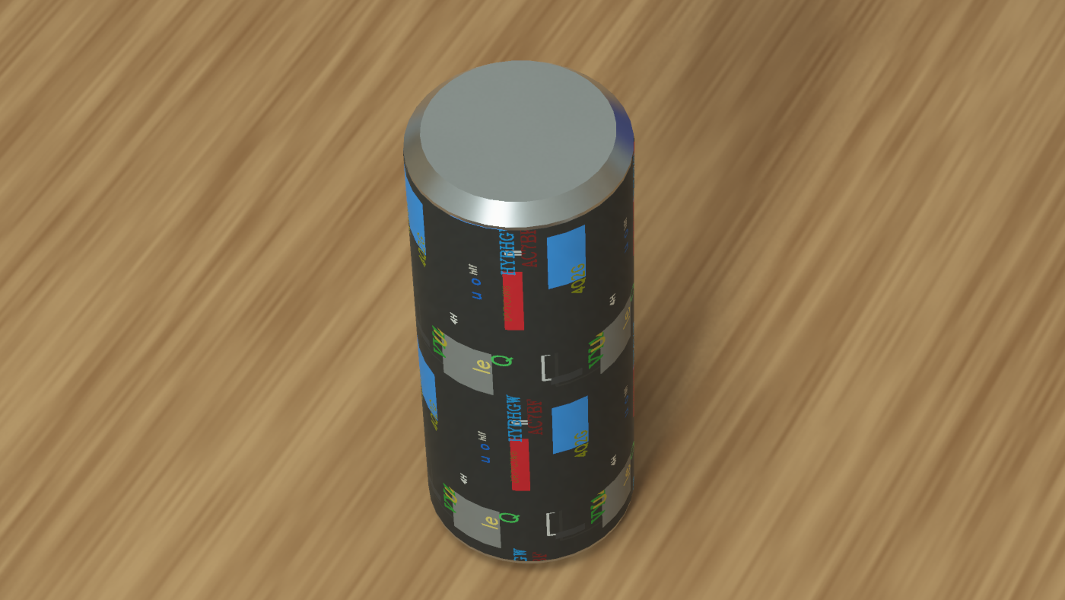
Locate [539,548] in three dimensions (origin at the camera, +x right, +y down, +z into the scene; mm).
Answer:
(2, 62, 828)

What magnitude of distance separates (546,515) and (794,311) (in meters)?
0.111

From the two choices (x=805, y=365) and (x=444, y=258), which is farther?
(x=805, y=365)

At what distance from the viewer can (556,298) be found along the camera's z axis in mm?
757

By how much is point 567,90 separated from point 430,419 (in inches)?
3.93

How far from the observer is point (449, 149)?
29.46 inches

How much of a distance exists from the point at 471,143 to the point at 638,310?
154mm

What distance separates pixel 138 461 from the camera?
86.2 cm

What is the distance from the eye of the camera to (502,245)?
0.742 meters

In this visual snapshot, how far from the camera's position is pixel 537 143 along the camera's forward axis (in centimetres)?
74.9

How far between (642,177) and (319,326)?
103 millimetres

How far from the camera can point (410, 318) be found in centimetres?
89.2

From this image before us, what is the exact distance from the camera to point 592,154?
0.746 m

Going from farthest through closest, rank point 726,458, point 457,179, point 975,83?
point 975,83, point 726,458, point 457,179

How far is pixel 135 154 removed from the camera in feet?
3.069

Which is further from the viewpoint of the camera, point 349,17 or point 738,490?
point 349,17

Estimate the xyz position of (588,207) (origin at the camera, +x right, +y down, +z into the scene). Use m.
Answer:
(0.013, -0.021, 0.741)
